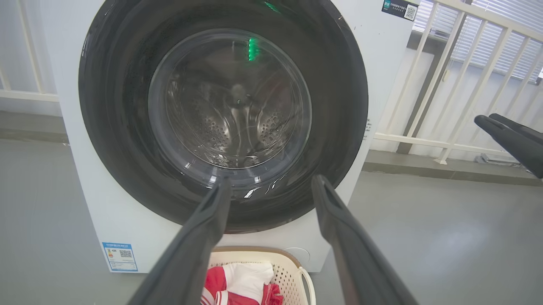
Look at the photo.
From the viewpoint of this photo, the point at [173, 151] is 43.2 cm away.
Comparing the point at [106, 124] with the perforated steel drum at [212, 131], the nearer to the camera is the point at [106, 124].
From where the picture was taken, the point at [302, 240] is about 56.0 cm away.
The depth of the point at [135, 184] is 39.0 cm.
